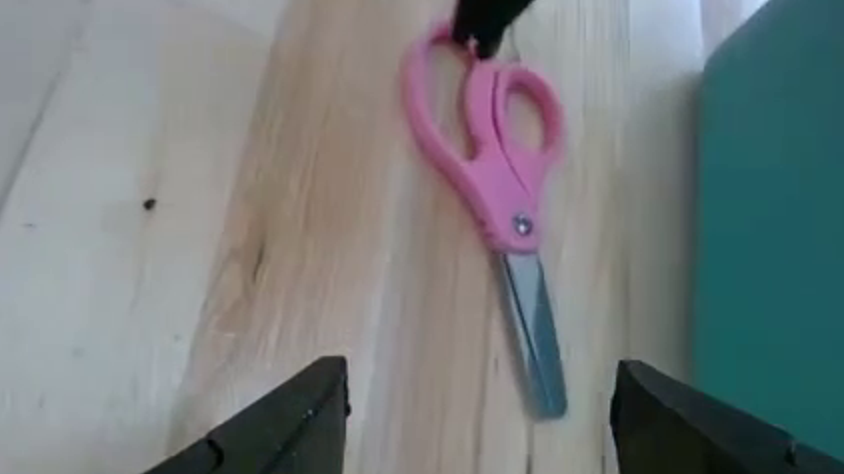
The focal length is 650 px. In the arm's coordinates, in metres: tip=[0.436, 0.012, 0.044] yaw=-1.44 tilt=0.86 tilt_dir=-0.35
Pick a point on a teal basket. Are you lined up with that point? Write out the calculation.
Teal basket: at (787, 211)
Where the gripper would land if it went straight down: (350, 427)
Gap right in the picture ≈ 0.114 m
Gap up in the picture ≈ 0.064 m
Picture right, in the arm's axes = (cos(yaw), sin(yaw)) = (cos(-1.44), sin(-1.44)) = (0.130, -0.991)
Picture up, in the arm's axes = (-sin(yaw), cos(yaw)) = (0.991, 0.130)
Move = gap right × picture right + gap up × picture up = 0.114 × (0.130, -0.991) + 0.064 × (0.991, 0.130) = (0.078, -0.105) m
Target = tip + move = (0.436, 0.012) + (0.078, -0.105) = (0.514, -0.093) m
Length of the move = √(0.078² + (-0.105)²) = 0.131 m
Lined up (within 0.02 m)? 0.131 ≥ 0.02, so no
